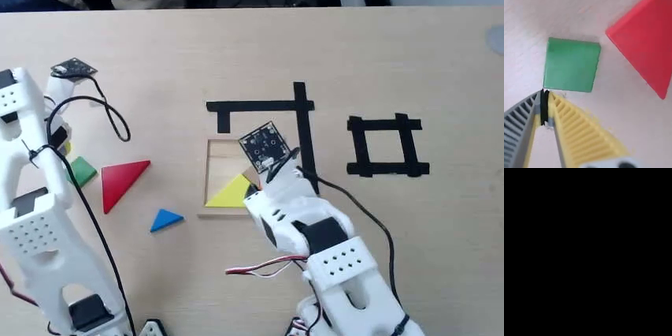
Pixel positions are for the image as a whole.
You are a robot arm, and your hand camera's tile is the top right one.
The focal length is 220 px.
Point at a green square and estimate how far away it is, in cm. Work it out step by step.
Position in the image: (571, 65)
Opposite edges: (545, 62), (597, 68)
Size in pixels = sqrt((597 - 545)^2 + (68 - 62)^2) = 52 px
Actual size ≈ 3.5 cm
Distance = focal length * actual size / size in pixels = 220 * 3.5 / 52 = 14.8 cm
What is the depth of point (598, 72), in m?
0.154
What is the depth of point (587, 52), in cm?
14.5
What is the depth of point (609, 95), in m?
0.162
